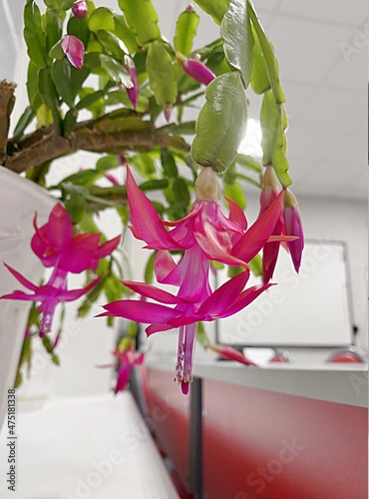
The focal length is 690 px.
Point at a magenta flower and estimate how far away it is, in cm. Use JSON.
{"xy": [192, 265], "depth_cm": 24.0}
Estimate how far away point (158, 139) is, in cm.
31.6
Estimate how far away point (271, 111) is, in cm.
27.2
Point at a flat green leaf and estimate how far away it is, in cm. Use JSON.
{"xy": [220, 123], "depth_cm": 24.3}
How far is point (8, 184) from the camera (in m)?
0.295
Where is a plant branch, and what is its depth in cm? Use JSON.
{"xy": [91, 140], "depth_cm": 31.1}
